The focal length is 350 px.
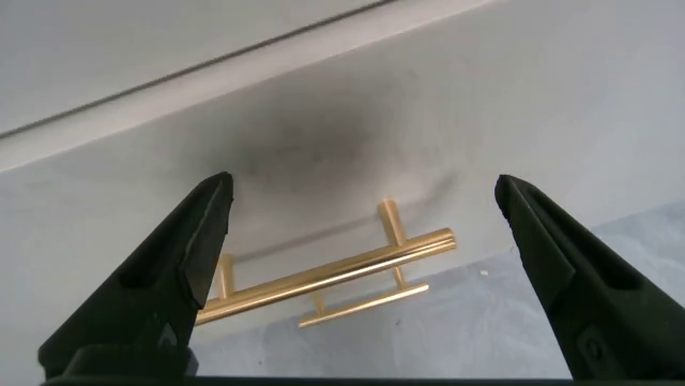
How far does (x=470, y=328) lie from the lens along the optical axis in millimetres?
550

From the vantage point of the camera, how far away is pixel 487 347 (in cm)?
53.8

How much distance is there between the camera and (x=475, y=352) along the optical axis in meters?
0.54

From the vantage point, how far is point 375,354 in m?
0.57

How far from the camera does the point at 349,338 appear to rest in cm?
58.1

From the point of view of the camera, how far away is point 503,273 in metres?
0.56

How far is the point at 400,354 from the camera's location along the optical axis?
0.56m

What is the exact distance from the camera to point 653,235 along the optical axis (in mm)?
565
